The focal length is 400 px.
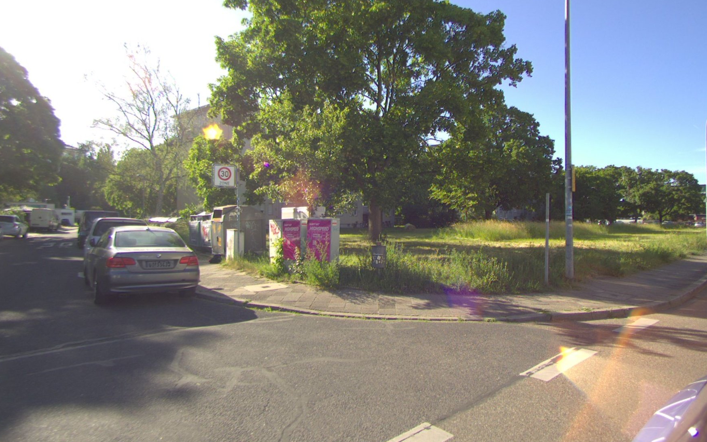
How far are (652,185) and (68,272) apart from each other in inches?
3570

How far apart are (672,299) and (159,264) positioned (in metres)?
9.63

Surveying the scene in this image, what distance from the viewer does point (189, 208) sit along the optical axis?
40066mm

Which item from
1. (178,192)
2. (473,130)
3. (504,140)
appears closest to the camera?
(473,130)

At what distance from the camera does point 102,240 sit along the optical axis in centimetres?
801

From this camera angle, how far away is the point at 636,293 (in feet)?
27.1

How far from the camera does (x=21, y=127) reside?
1207 inches

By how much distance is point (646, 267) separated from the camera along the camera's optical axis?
40.0ft

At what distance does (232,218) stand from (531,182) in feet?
134

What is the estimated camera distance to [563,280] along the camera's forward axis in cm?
889

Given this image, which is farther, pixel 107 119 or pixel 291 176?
pixel 107 119

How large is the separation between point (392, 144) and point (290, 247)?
5.53 meters

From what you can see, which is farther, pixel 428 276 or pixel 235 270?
pixel 235 270

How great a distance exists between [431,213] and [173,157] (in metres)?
41.7

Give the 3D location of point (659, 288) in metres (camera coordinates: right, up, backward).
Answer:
(6.70, -1.41, -8.93)

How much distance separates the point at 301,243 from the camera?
9.62 m

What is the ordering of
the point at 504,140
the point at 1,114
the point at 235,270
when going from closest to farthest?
the point at 235,270 → the point at 1,114 → the point at 504,140

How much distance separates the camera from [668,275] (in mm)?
11048

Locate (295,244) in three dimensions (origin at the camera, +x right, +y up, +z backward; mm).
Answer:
(-1402, -536, -9746)

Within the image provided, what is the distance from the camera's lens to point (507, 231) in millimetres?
23633

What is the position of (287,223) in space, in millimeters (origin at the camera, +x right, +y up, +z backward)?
(-1645, -52, -9988)

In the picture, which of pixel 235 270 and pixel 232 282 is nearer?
pixel 232 282

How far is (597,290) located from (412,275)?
12.5ft
